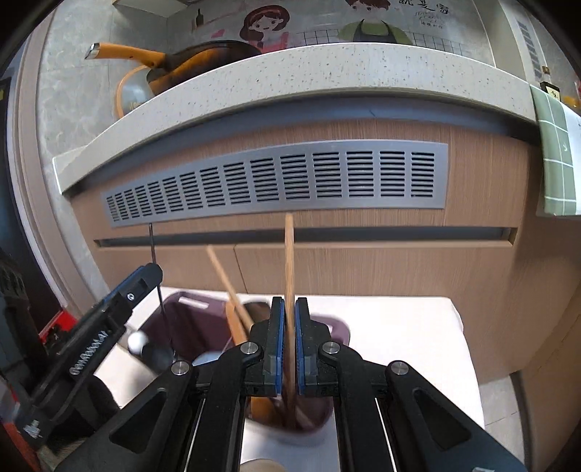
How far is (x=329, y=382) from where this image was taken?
6.8cm

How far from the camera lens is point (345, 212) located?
260 mm

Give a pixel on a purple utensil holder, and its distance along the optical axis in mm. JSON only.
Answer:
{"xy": [188, 319], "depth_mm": 212}

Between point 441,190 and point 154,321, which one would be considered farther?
point 441,190

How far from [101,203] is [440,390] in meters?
0.65

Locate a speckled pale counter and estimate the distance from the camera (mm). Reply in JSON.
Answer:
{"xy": [326, 73], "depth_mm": 165}

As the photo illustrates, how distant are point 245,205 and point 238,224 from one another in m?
0.03

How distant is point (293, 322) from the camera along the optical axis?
0.11m

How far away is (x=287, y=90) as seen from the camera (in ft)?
0.60

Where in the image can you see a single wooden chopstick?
[288, 261]

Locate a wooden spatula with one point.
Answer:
[232,290]

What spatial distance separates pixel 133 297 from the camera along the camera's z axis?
129mm

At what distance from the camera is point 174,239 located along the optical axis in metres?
0.35

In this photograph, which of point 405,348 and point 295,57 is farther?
point 405,348

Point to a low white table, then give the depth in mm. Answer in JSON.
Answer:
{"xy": [399, 326], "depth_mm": 256}

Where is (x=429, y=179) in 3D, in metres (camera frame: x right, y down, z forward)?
(0.163, -0.078, 0.213)

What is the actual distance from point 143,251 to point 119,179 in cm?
15.3

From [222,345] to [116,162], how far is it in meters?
0.36

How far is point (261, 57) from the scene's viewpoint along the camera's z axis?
165 mm

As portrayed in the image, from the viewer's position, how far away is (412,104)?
17.8cm

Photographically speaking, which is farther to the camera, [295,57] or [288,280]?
[295,57]

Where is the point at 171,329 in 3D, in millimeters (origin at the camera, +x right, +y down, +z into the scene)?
(-127, 90, 206)

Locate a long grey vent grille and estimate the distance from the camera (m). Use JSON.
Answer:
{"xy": [275, 181], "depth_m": 0.258}
